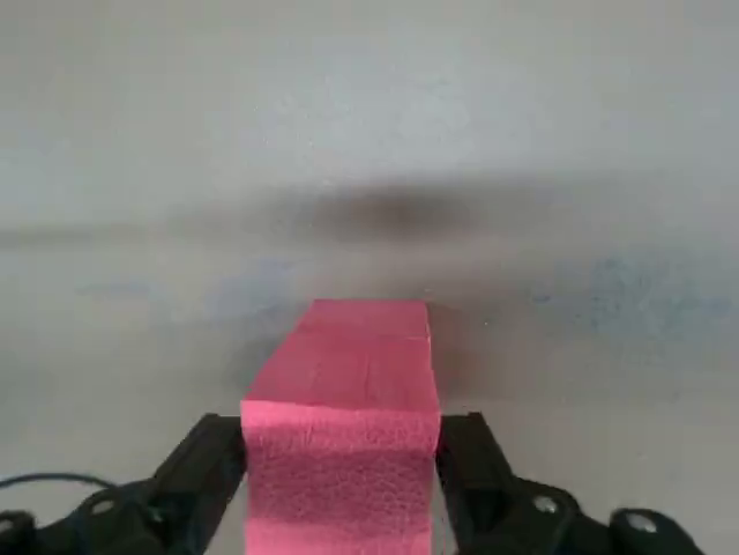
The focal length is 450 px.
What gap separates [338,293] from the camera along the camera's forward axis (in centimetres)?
24.6

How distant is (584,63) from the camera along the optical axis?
0.700ft

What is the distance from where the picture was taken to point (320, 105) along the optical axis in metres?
0.224

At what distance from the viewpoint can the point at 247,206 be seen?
238mm

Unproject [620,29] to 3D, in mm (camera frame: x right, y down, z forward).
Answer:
(117, -119, 209)

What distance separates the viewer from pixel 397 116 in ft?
0.733

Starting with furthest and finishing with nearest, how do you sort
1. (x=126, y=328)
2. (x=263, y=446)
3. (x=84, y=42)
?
1. (x=126, y=328)
2. (x=84, y=42)
3. (x=263, y=446)

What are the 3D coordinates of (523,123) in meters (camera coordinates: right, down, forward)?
(0.075, -0.079, 0.221)

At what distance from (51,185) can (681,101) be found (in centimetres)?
32.8

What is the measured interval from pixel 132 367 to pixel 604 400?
276mm

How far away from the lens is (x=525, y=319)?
0.244 meters

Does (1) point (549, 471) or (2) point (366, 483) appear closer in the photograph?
(2) point (366, 483)

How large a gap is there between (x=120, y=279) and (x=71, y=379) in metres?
0.074

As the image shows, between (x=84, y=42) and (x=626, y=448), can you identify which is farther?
(x=626, y=448)

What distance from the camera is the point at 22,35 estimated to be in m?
0.224

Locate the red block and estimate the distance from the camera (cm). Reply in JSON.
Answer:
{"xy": [340, 450], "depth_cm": 12.1}

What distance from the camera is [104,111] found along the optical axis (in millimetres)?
230

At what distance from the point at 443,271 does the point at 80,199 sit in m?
0.202
